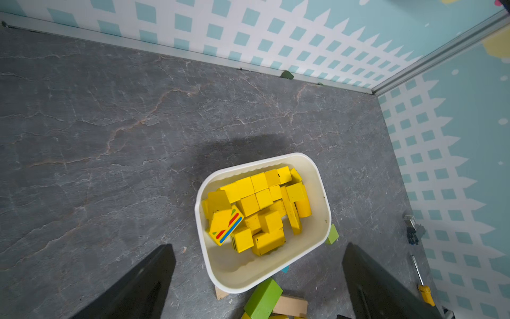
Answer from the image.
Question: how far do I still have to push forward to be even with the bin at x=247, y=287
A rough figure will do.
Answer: Approx. 3 inches.

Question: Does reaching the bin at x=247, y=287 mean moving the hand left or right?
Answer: It's left for the bin at x=247, y=287.

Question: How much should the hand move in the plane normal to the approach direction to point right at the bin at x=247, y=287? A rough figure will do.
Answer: Shift 1 inch to the left and 7 inches down.

